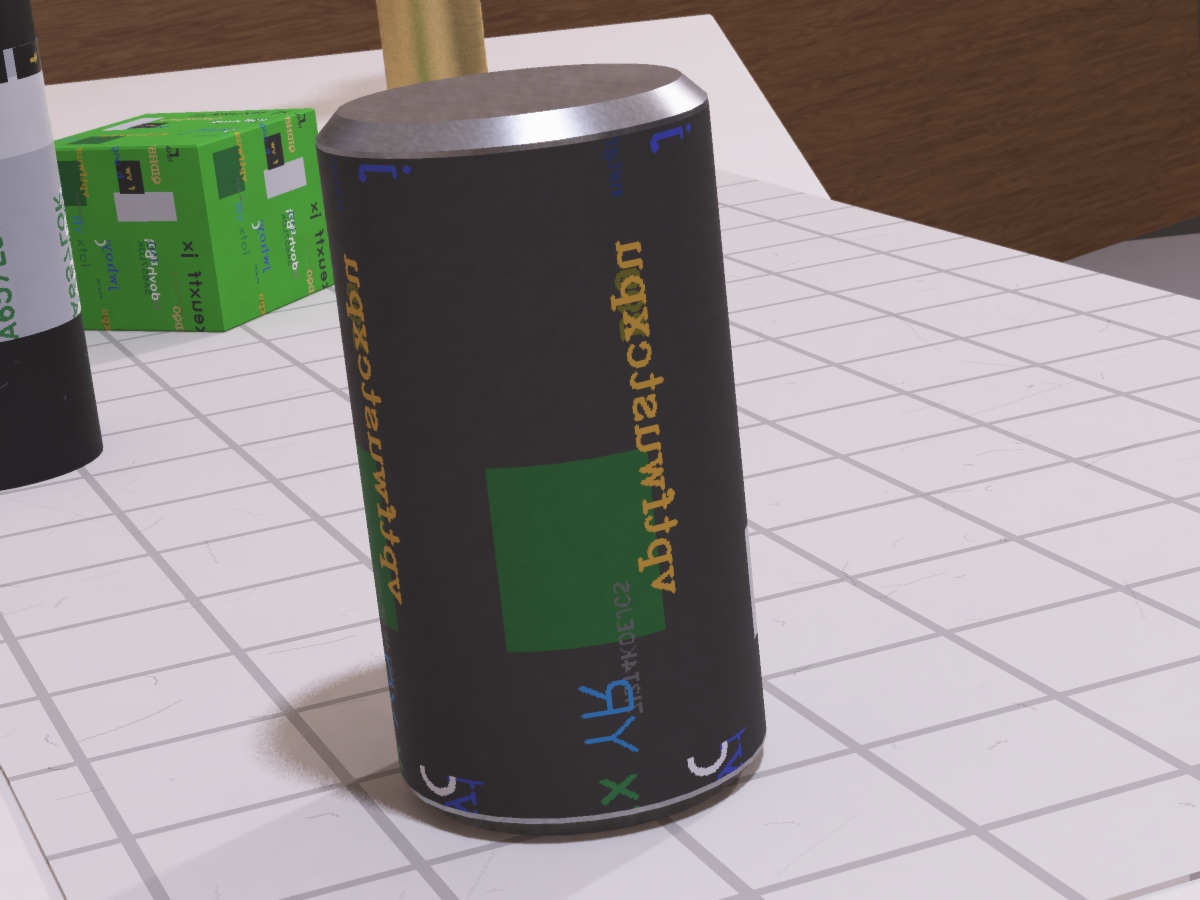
The distance from the camera to the box at (194, 218) is 82.8 cm.
Out of the can at (548, 441) and point (18, 284), closest to the camera is the can at (548, 441).
Point (983, 4) appears at a camera distance of 484.4 cm.
The estimated depth of point (719, 590) from the camera is 42.2 cm.
Measured from the camera, point (839, 390) is 68.4 cm away.
The real-world distance between the can at (548, 441) and the box at (194, 218) is approximately 45.1 cm.
